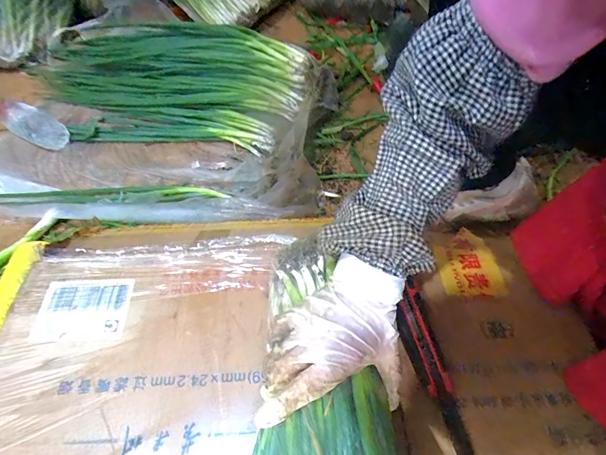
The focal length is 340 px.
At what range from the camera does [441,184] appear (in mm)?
289

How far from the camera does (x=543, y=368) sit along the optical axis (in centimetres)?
38.7

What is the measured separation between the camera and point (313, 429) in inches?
10.24

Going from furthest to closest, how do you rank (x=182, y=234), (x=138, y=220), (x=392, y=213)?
(x=138, y=220) > (x=182, y=234) > (x=392, y=213)

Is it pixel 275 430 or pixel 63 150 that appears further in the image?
pixel 63 150

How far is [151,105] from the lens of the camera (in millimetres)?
837

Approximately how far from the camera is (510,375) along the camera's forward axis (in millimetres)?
384

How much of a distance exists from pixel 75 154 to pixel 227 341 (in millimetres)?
648

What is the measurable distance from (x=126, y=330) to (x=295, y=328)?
22.5 cm

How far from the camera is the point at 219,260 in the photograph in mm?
449

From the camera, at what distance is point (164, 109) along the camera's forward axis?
2.702 ft

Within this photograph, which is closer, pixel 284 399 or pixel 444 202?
pixel 284 399

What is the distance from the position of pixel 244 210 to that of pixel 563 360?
1.594 ft

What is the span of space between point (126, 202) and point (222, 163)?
8.27 inches

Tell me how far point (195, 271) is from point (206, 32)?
0.646 m

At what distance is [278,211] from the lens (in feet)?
2.004

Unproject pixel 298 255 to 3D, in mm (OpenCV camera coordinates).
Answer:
(-5, 31, 380)

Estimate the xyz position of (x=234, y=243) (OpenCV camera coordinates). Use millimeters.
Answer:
(-94, 22, 467)

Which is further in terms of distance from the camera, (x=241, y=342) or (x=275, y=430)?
(x=241, y=342)

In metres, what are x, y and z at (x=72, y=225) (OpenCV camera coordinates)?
(-0.442, -0.004, 0.657)

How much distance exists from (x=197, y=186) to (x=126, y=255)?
11.18 inches

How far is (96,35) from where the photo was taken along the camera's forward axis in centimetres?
84.3

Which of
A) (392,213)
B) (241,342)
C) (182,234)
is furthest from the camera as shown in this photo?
(182,234)
